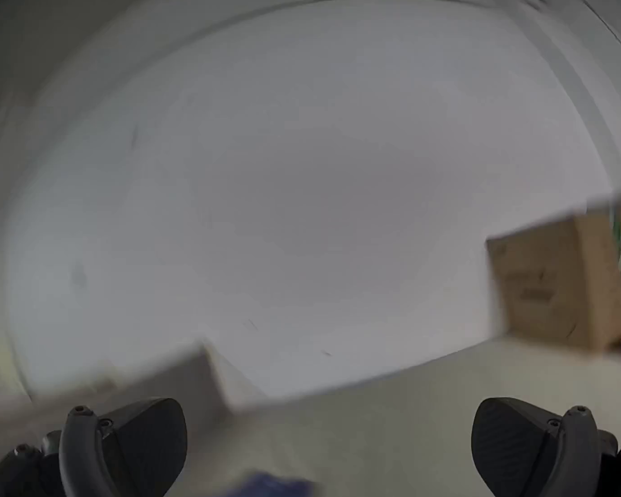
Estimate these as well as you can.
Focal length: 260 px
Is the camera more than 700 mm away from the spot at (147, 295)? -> yes
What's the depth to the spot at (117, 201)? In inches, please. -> around 58.3 in
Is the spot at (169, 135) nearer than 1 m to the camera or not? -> no
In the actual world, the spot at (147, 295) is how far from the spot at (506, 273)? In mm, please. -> around 1957 mm
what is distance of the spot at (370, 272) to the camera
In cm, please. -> around 117.1 cm
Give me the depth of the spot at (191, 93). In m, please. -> around 1.521 m
